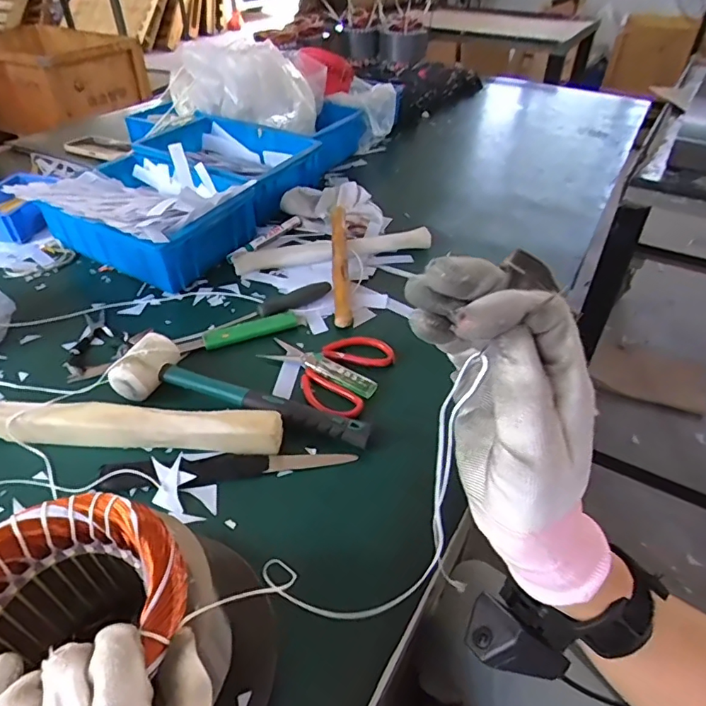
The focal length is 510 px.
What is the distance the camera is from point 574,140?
113.7 cm

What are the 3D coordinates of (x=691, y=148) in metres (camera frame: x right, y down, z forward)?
(0.554, -0.334, 0.838)

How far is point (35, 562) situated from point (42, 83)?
2.59m

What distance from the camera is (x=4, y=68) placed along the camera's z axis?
2.17 m

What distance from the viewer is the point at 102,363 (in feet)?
1.98

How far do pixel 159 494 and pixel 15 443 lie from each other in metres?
0.17

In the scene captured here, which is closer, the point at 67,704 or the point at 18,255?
the point at 67,704

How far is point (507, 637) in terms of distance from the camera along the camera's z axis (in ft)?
0.90

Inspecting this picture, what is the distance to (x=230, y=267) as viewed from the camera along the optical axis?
73.8cm

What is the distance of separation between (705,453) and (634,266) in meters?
0.72

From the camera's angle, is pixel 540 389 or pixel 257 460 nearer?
pixel 540 389

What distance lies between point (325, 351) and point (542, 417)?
41.9cm

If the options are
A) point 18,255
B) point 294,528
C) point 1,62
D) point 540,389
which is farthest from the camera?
point 1,62

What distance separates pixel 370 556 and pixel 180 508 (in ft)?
0.58

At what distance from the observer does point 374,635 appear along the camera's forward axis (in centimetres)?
38.2

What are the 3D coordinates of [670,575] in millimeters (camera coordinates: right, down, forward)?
(729, 511, 1177)

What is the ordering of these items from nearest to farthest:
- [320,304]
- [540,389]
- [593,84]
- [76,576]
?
[540,389], [76,576], [320,304], [593,84]

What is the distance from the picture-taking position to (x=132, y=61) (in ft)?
7.52

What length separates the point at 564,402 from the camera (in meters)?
0.22

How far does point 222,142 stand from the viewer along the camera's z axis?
94.6 cm

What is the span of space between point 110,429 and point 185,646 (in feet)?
0.93

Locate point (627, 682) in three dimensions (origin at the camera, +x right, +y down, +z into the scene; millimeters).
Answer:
(158, 190, 295)

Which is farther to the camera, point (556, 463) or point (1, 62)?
point (1, 62)
